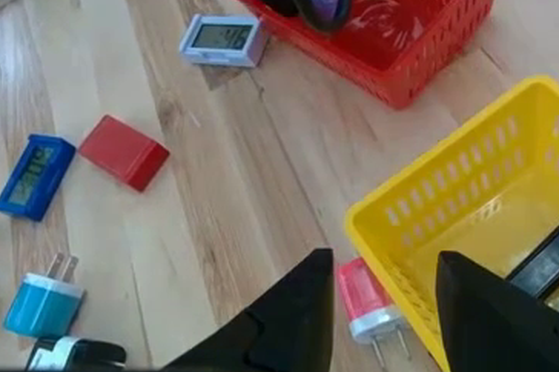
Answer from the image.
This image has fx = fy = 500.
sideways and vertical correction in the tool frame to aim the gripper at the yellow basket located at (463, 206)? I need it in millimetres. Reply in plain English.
Aligning the claw with the yellow basket located at (463, 206) in gripper coordinates takes 52 mm to the right and 44 mm down.

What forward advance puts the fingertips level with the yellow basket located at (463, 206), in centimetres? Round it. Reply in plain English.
Projected onto the approach axis, the distance from the fingertips to the yellow basket located at (463, 206) comes to 14 cm.

